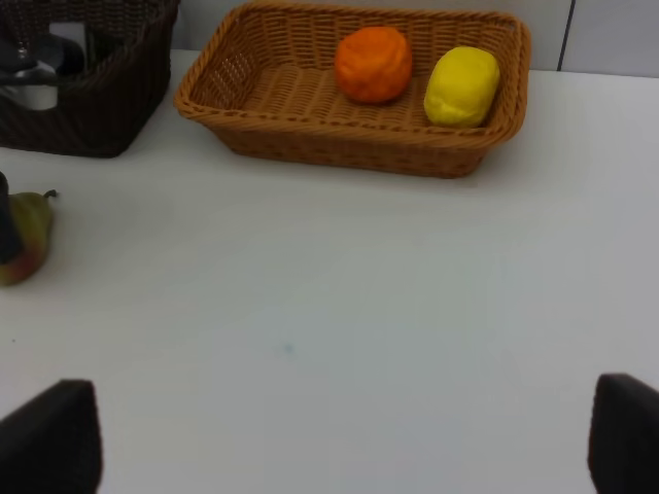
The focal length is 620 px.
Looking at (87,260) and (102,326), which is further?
(87,260)

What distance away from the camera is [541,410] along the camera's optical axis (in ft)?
1.297

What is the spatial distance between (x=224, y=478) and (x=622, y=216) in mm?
361

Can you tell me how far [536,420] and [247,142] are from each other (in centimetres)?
33.4

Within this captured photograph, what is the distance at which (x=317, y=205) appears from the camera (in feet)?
1.773

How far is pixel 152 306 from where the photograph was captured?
481 millimetres

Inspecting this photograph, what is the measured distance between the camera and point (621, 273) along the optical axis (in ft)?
1.516

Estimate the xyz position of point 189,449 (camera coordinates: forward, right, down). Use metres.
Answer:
(0.399, -0.088, 0.126)

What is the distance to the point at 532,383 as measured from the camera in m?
0.408

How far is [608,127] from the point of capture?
57.7cm

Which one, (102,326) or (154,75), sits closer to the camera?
(102,326)

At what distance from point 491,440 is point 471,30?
0.398m

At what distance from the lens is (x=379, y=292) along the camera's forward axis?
1.541 ft

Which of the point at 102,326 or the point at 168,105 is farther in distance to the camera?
the point at 168,105

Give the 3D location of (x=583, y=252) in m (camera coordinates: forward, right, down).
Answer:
(0.478, 0.195, 0.001)

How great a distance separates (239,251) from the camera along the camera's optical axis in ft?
1.677

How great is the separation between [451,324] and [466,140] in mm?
143

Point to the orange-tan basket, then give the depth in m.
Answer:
[350, 149], 0.532 m
